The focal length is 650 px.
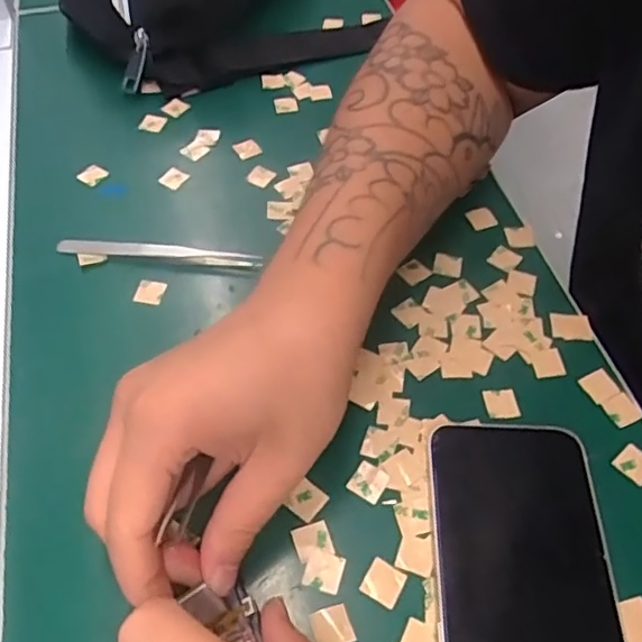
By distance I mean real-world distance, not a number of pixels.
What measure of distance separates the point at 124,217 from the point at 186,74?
5.47 inches

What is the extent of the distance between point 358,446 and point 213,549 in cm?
8.7

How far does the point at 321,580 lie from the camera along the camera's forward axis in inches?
10.45

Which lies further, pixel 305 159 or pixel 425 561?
pixel 305 159

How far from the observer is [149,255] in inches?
14.47

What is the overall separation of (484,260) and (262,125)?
18.3 cm

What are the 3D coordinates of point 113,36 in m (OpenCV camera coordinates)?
(-0.147, -0.202, 0.459)

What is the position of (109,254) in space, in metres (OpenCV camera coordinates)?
(-0.121, -0.038, 0.368)

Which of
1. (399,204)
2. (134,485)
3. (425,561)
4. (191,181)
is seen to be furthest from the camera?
(191,181)

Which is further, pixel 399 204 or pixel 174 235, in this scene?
pixel 174 235

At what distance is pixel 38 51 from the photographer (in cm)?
49.3

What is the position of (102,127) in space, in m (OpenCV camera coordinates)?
(-0.148, -0.132, 0.438)

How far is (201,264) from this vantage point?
1.199 ft

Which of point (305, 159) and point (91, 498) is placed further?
point (305, 159)

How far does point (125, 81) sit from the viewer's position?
0.455 meters

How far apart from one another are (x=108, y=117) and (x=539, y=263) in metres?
0.302

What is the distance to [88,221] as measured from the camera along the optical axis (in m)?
0.386

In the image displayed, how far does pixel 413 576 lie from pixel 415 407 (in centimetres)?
7.9

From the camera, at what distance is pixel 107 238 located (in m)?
0.376

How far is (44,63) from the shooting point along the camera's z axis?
0.483 metres

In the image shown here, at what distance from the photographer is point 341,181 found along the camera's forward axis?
30.4 centimetres

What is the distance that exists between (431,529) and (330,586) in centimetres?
5.0

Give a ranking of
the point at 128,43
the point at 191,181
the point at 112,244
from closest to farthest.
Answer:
the point at 112,244 → the point at 191,181 → the point at 128,43
